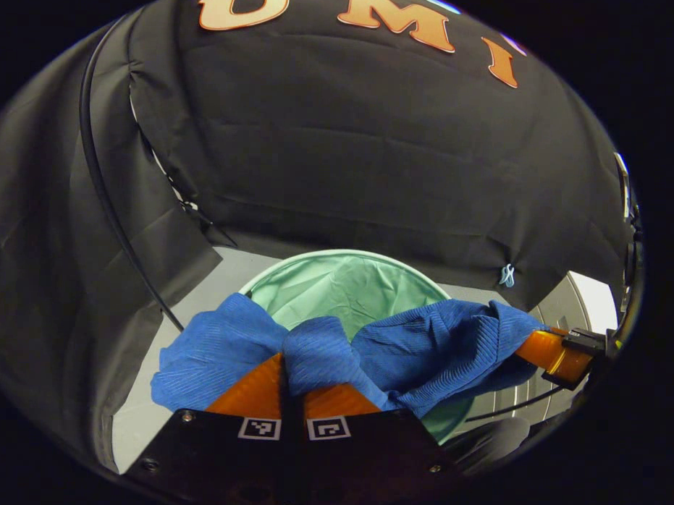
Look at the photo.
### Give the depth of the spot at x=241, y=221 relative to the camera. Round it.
84 centimetres.

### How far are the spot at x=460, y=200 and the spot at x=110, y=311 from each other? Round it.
128 centimetres.

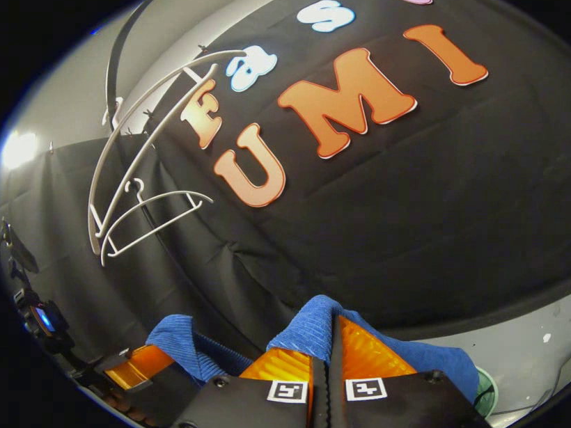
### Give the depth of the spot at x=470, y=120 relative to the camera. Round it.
43 centimetres.

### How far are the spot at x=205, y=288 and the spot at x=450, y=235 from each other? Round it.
104 centimetres.

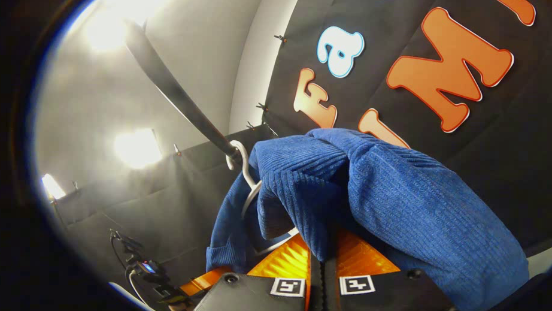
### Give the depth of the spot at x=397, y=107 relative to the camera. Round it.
54 centimetres.

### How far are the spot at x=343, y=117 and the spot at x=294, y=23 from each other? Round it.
67 centimetres.

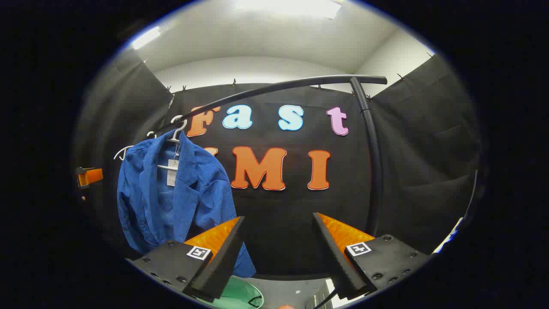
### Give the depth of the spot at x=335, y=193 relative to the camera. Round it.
87 centimetres.

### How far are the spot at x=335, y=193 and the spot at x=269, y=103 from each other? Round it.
94 centimetres.

